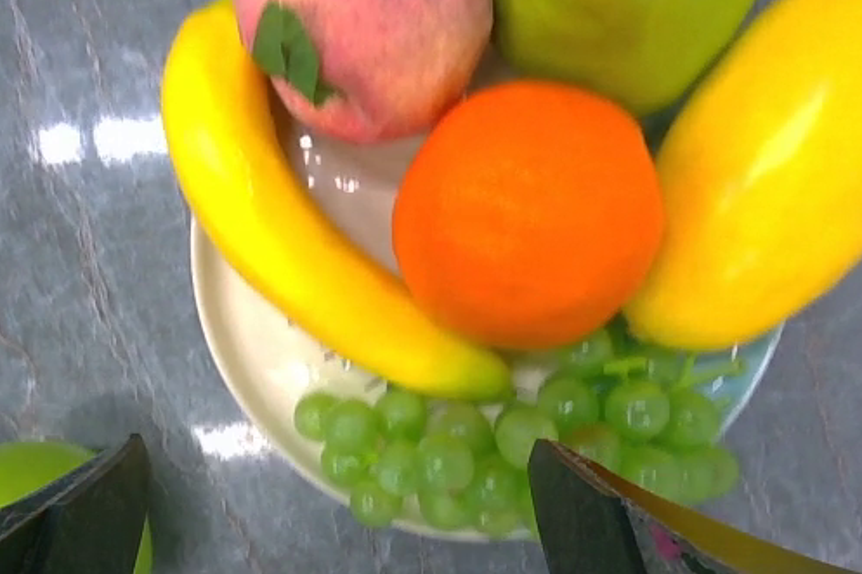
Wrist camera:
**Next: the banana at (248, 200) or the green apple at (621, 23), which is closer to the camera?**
green apple

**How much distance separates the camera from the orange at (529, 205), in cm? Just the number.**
16.7

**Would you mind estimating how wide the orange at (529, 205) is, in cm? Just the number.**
6.8

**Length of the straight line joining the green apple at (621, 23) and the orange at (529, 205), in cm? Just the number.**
5.2

